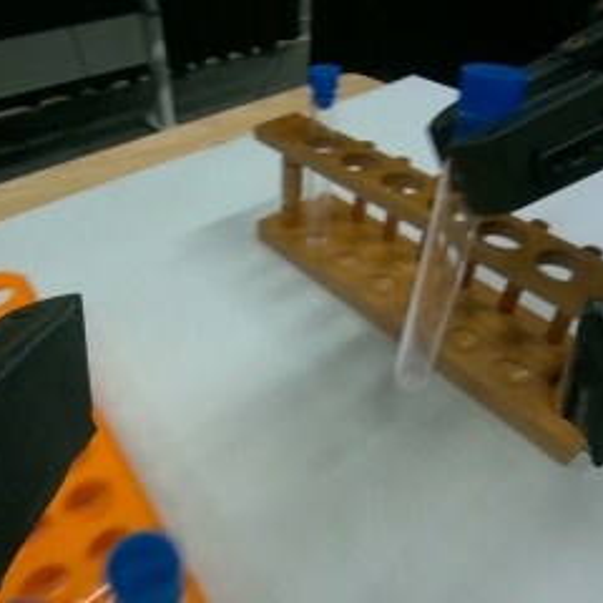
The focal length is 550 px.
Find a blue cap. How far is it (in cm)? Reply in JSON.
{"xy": [144, 574], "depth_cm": 11.3}
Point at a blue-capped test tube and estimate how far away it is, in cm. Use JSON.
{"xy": [493, 84], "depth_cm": 13.8}
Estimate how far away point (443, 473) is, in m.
0.254
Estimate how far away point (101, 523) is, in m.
0.187
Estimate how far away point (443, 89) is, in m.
0.599
